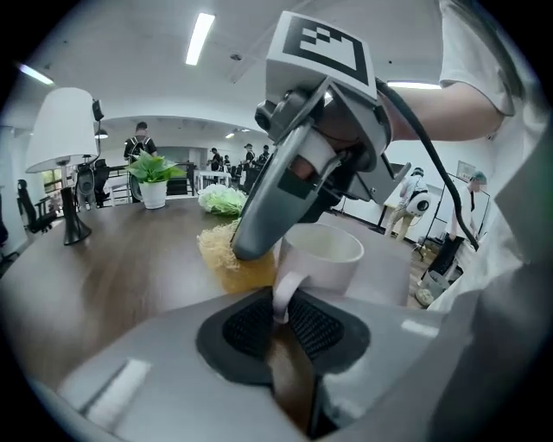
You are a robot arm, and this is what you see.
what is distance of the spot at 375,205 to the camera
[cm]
309.5
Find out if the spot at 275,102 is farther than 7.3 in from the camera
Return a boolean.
false
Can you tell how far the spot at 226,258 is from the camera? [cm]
10.8
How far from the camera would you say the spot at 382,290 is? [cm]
17.0
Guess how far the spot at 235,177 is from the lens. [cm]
357.2
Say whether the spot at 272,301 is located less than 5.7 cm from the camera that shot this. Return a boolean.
false
